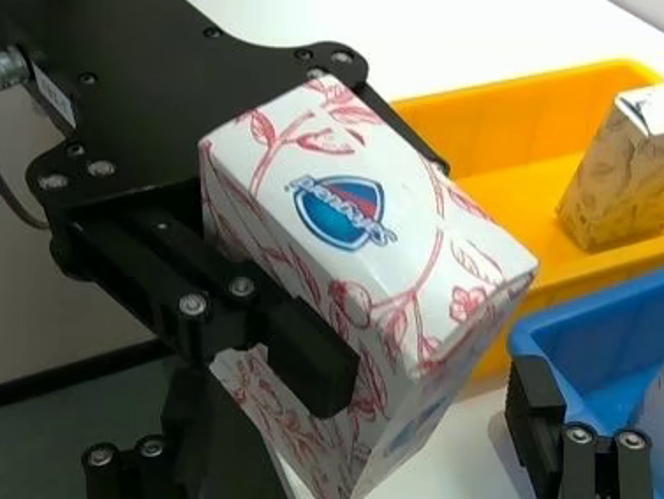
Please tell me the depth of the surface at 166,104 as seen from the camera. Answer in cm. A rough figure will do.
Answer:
17cm.
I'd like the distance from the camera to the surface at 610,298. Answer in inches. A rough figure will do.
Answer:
12in.
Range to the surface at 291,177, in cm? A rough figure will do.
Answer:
13cm.
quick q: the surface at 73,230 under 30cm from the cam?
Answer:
Yes.
